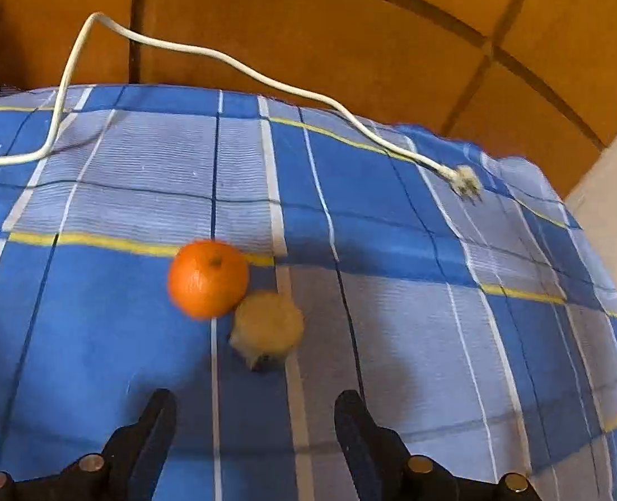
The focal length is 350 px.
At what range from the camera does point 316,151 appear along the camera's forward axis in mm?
286

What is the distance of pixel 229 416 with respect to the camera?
0.136 meters

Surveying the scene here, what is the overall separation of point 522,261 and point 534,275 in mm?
22

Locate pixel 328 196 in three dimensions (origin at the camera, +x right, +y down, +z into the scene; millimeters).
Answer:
(16, -40, 254)

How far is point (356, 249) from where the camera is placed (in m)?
0.230

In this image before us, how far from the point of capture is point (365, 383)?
17.1cm

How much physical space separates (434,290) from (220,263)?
157 mm

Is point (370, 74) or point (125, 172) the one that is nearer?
point (125, 172)

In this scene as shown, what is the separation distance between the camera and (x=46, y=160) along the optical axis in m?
0.187

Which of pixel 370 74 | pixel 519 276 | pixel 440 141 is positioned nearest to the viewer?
pixel 519 276

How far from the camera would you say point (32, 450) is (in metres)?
0.084

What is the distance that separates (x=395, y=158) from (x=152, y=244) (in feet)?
0.829

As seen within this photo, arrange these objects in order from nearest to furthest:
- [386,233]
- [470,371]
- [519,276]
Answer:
[470,371]
[386,233]
[519,276]

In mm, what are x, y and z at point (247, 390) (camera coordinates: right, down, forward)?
(-27, 64, 147)

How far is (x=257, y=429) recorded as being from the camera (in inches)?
5.39

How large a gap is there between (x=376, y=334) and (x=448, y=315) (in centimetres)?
6.7

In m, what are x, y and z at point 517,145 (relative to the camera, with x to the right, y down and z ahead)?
(0.329, -0.173, 0.449)

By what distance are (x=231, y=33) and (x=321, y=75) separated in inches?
4.17

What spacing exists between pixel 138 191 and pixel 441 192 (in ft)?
0.909

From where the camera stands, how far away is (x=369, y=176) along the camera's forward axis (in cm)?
29.4

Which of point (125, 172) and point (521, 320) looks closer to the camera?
point (125, 172)

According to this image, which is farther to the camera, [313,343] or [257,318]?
[313,343]

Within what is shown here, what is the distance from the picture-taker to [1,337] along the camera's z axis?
0.110 meters
